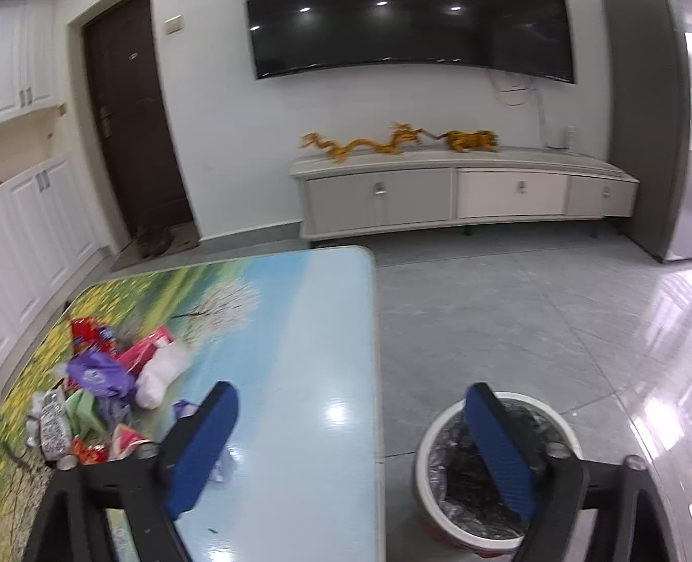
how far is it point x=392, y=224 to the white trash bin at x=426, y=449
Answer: Around 0.99 m.
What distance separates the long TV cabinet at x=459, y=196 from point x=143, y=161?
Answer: approx 2.11 m
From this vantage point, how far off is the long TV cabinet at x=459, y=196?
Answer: 1.20 m from the camera.
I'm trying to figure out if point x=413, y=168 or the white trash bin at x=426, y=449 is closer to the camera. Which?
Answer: The white trash bin at x=426, y=449 is nearer.
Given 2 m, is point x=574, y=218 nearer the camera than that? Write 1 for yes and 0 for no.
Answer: 1
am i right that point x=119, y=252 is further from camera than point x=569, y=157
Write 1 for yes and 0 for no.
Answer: 1
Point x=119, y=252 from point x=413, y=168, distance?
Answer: That's roughly 2.16 m.
